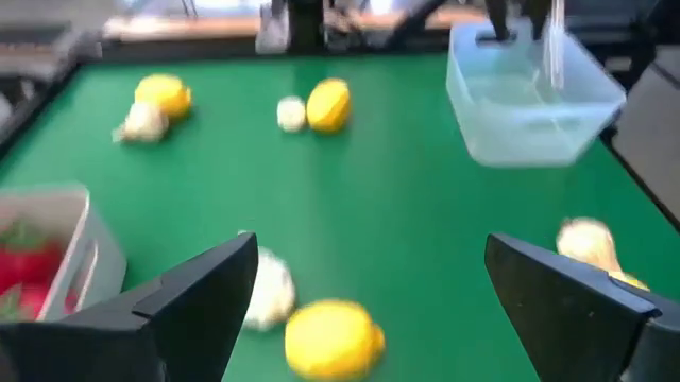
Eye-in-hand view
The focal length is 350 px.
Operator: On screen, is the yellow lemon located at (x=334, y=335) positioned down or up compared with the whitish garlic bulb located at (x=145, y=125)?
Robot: down
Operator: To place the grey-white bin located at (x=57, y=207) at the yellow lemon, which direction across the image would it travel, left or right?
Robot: right
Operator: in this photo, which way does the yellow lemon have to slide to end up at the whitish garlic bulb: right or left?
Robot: left
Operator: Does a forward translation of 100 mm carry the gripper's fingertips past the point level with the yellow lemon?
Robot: yes
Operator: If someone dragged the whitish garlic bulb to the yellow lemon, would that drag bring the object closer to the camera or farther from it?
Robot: closer
